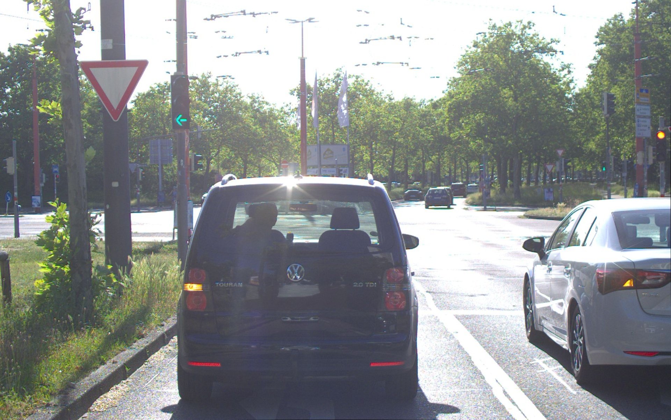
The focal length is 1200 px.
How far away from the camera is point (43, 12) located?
1222 cm

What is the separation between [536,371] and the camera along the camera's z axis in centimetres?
1021

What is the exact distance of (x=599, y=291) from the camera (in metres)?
8.99

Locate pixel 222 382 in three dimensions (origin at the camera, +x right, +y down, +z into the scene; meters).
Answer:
(-0.79, 1.24, 8.46)

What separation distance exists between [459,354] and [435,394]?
214 centimetres

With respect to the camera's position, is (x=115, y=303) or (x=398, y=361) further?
(x=115, y=303)

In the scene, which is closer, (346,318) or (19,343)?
(346,318)

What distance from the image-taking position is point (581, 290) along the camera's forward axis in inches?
378

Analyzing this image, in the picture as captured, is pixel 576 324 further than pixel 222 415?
Yes

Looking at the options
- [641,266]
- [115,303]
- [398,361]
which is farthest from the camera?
[115,303]

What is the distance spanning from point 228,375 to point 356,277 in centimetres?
107

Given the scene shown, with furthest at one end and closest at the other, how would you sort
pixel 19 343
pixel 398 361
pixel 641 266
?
pixel 19 343
pixel 641 266
pixel 398 361

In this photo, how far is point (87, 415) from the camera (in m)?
7.93

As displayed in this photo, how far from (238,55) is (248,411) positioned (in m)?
25.8

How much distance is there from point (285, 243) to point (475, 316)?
5344 mm

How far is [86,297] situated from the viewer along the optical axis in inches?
486

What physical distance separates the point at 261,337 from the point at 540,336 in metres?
4.68

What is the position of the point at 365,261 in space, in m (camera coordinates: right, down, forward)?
(0.21, 0.37, 8.10)

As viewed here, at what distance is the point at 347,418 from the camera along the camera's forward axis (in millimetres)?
8144

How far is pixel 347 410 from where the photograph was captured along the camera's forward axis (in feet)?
27.2

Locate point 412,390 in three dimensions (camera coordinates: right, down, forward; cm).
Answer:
(56, 130, 848)

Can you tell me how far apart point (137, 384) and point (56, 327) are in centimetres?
186

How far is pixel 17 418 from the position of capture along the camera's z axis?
732cm
